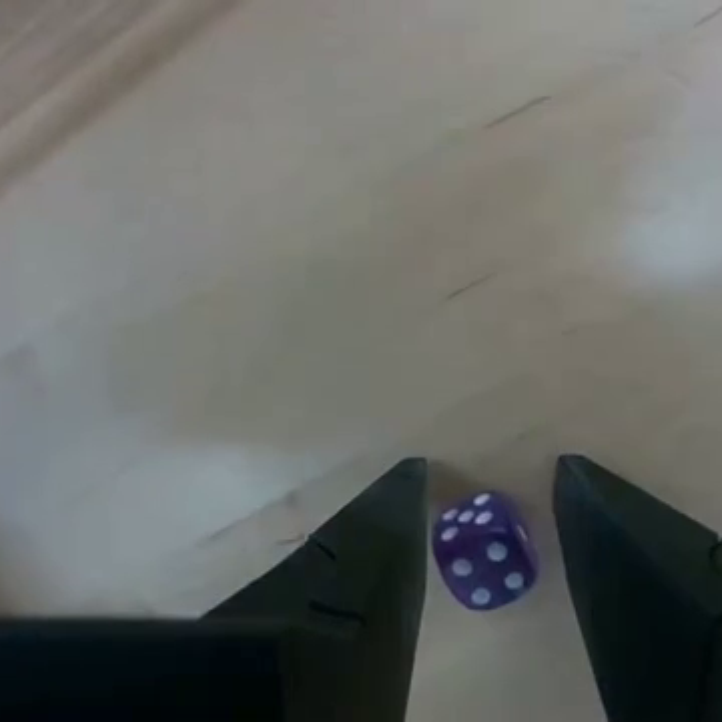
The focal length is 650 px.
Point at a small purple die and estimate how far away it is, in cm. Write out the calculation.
Location: (484, 552)
Edges: (464, 500), (502, 606)
Size in pixels = √((502 - 464)² + (606 - 500)²) = 113 px
True size ≈ 1.8 cm
Distance from the camera = focal length × true size / size in pixels = 650 × 1.8 / 113 = 10.4 cm
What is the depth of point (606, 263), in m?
0.096
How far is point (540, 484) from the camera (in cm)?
10.8
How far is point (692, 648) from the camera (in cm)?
6.2
